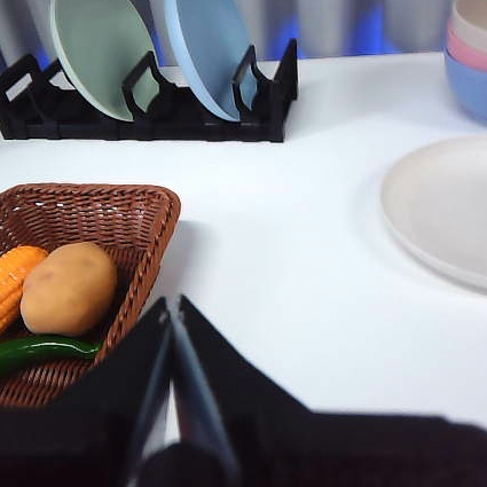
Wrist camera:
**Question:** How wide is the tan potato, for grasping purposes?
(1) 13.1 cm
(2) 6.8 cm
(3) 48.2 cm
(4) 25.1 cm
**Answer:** (2) 6.8 cm

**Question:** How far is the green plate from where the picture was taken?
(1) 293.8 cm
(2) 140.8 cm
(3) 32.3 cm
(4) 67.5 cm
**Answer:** (4) 67.5 cm

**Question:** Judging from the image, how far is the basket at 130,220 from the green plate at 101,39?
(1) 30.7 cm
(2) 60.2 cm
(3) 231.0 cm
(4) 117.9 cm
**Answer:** (1) 30.7 cm

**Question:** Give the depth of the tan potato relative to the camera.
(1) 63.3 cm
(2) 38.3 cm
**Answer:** (2) 38.3 cm

